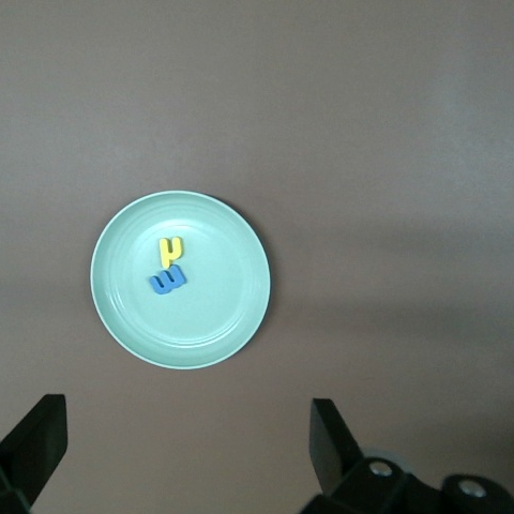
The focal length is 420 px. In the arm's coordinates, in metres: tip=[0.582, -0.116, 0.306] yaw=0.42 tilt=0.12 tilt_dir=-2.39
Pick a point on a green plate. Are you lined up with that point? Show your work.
Green plate: pixel (223, 320)
Where the gripper would land: (237, 282)
Error right in the picture: about -0.016 m
Error up in the picture: about -0.044 m
Picture right, in the arm's axes = (cos(yaw), sin(yaw)) = (cos(0.42), sin(0.42)) = (0.913, 0.408)
Picture up, in the arm's axes = (-sin(yaw), cos(yaw)) = (-0.408, 0.913)
Move = error right * picture right + error up * picture up = -0.016 * (0.913, 0.408) + (-0.044) * (-0.408, 0.913) = (0.003, -0.047) m
New position = tip + move = (0.582, -0.116) + (0.003, -0.047) = (0.585, -0.163) m
Length of the move = sqrt(0.003^2 + (-0.047)^2) = 0.047 m
Lined up (within 0.02 m)? 0.047 >= 0.02, so no
